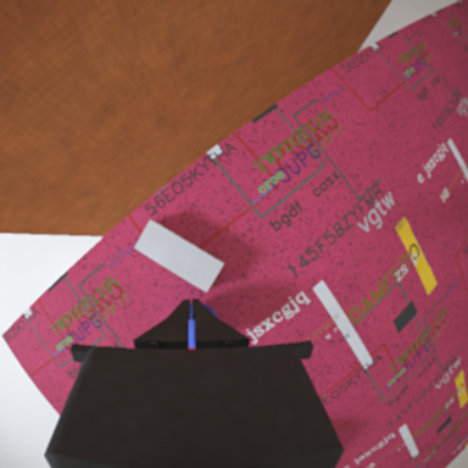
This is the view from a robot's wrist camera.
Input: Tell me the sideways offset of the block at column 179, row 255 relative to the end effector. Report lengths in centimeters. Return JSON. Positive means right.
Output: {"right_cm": -1.0}
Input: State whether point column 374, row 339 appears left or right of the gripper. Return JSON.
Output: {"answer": "right"}
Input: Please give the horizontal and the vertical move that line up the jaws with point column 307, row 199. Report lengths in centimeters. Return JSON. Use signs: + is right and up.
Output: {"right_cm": 11.8, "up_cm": 5.3}
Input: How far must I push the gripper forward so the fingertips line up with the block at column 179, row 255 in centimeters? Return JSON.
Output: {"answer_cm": 7.5}
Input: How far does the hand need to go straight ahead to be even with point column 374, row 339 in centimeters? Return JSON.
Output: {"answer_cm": 3.5}
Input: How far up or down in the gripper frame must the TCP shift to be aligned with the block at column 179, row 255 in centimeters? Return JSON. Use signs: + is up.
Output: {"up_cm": 0.3}
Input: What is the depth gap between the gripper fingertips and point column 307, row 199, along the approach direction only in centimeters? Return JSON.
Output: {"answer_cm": 9.4}
